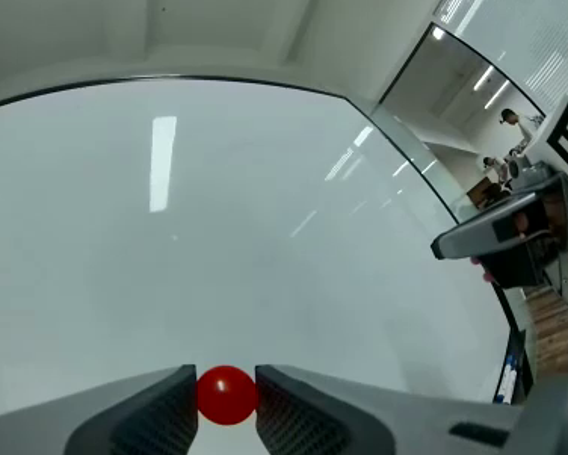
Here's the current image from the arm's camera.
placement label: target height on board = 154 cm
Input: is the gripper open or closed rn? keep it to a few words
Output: closed on a red object
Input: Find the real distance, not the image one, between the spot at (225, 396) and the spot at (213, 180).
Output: They're about 25.1 cm apart.
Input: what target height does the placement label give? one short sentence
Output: The target height is 154 cm.
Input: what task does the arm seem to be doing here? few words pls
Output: placing something on a whiteboard
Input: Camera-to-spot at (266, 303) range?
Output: 22.2 cm or so.
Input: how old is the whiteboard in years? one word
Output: Unknown
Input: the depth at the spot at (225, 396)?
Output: Somewhere near 8.6 cm.
